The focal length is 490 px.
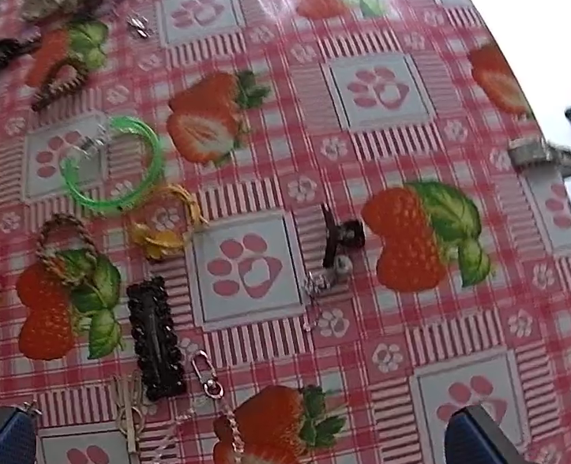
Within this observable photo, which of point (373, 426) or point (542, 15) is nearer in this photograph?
point (373, 426)

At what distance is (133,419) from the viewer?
11.30 inches

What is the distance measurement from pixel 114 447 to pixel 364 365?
0.172m

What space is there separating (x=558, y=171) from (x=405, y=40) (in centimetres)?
16.8

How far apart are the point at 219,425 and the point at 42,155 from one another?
0.259 m

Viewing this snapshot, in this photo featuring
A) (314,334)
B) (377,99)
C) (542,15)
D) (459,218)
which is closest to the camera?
(314,334)

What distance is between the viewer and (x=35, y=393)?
295 mm

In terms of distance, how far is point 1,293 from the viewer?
0.322 meters

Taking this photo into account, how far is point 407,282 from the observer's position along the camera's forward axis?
317 millimetres

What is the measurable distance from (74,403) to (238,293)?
0.136 m

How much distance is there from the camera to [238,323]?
1.015 feet

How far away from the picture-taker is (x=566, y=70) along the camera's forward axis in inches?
42.65

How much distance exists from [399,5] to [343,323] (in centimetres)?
29.5

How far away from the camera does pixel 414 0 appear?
41.2 cm

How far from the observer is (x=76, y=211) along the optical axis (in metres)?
0.344

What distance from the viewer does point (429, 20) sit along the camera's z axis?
402mm

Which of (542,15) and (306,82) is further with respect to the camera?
(542,15)

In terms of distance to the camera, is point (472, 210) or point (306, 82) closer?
point (472, 210)

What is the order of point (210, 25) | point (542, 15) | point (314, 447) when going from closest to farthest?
point (314, 447) → point (210, 25) → point (542, 15)

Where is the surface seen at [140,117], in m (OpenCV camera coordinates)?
(-0.115, -0.093, 0.372)

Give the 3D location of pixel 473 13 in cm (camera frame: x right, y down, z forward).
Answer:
(18.0, -20.8, 40.4)

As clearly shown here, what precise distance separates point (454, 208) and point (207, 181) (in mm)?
178

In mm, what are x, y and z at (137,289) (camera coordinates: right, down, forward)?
(-101, 38, 318)
